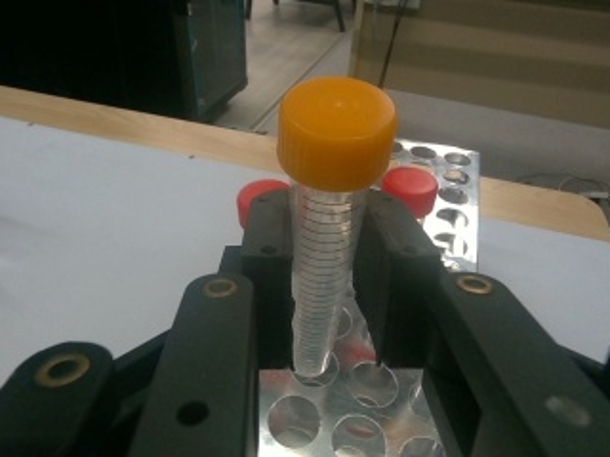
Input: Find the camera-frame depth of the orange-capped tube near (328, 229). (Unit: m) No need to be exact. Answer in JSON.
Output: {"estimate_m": 0.08}
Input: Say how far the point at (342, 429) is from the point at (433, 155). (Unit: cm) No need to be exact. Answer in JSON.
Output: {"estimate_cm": 21}
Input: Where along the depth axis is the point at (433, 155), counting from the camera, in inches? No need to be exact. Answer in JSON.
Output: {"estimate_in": 12}
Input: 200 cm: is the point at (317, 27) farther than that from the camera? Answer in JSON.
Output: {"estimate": true}
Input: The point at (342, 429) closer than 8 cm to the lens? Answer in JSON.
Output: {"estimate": false}
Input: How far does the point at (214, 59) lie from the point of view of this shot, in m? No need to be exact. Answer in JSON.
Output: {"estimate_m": 1.71}
